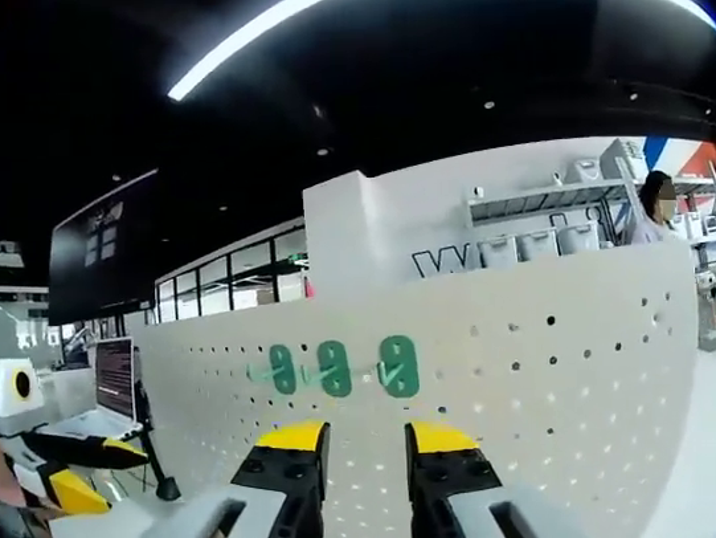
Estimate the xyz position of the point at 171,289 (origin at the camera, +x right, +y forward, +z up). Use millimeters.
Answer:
(-4093, 5164, -370)

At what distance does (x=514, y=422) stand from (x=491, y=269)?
0.104 meters

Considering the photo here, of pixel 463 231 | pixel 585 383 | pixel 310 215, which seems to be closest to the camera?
pixel 585 383

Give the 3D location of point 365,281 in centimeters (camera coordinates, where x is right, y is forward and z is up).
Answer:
(7.7, 268.0, -12.0)

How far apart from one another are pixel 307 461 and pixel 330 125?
2698 mm

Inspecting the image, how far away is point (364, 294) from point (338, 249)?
8.761ft

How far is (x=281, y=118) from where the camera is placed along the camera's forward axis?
216.9 centimetres

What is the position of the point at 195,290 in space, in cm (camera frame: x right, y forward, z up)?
(-320.3, 485.0, -37.5)

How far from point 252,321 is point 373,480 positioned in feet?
0.578

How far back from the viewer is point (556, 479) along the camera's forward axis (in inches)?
4.77

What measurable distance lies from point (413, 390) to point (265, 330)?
136 mm

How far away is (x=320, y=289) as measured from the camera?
288.6 centimetres

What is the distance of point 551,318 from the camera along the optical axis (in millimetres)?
143

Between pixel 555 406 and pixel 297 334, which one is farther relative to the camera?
pixel 297 334

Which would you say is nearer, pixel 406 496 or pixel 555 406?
pixel 555 406

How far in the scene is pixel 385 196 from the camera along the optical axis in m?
2.956

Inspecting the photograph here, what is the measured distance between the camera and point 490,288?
0.529 ft

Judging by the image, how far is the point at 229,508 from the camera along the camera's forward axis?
0.038 meters

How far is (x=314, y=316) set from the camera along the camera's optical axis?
212mm

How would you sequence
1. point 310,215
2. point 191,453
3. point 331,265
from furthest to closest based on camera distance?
1. point 310,215
2. point 331,265
3. point 191,453

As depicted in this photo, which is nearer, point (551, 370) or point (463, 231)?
point (551, 370)

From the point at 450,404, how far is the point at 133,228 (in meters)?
0.736

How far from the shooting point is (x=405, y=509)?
166 mm
